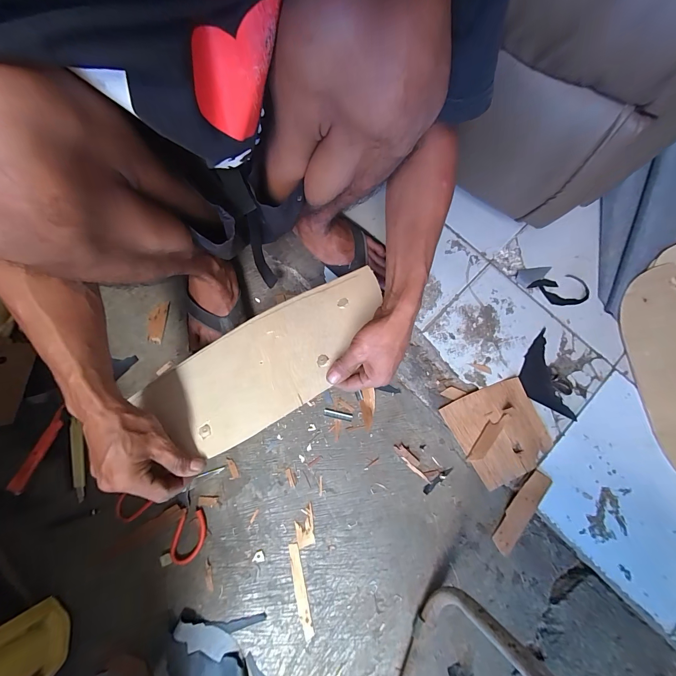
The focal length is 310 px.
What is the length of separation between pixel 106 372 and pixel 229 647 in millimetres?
452

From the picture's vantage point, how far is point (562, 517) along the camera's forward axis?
1.720 feet

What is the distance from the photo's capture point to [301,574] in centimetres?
49.6

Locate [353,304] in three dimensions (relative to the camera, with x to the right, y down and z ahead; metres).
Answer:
(0.023, -0.049, 0.457)

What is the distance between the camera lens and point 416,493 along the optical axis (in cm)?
53.5

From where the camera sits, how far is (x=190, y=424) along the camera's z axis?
408mm

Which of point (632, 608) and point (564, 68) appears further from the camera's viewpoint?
point (632, 608)

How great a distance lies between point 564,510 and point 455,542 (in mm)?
193

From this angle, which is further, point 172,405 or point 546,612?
point 546,612

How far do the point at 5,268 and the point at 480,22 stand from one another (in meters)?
0.469

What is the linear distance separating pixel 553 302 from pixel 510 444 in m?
0.286

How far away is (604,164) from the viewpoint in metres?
0.421

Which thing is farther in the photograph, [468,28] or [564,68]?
[564,68]

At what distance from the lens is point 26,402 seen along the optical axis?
1.683 feet

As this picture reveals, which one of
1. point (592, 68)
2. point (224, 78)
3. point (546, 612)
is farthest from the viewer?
point (546, 612)

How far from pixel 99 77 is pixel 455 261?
22.82 inches

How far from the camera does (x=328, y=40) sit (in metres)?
0.182

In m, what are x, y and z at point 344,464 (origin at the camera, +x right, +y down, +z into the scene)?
(0.011, 0.218, 0.541)

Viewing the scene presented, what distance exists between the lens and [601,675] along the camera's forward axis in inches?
18.76

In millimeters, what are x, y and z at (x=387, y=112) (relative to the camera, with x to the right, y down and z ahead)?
(33, -150, 209)

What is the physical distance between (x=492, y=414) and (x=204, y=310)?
0.539m

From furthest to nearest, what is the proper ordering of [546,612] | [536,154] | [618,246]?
[618,246] > [546,612] > [536,154]

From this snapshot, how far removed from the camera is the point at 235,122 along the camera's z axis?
0.778 feet
